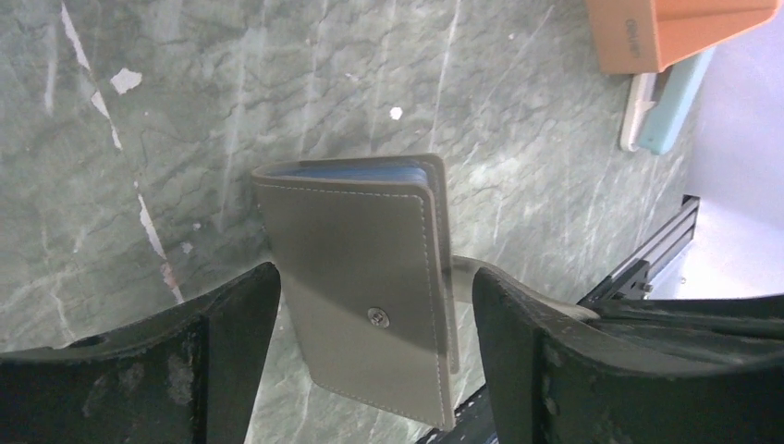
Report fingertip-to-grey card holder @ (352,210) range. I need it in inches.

Estimated at 1.2 in.

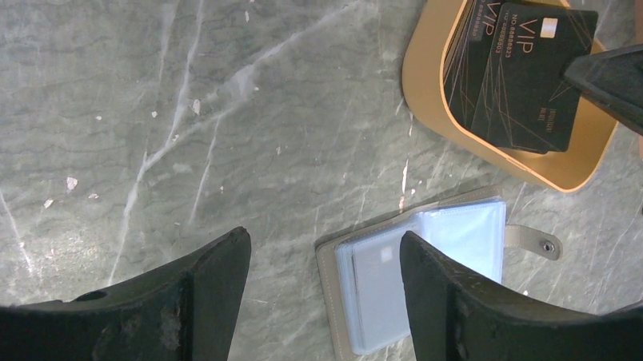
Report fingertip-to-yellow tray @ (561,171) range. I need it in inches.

Estimated at 8.3 in.

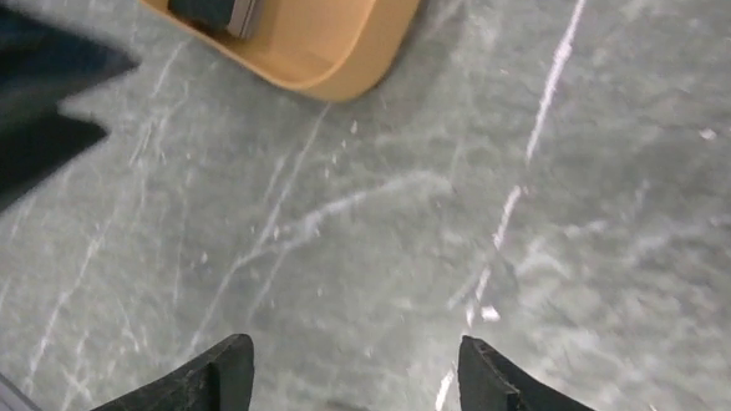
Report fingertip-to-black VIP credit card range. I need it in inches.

Estimated at 10.1 in.

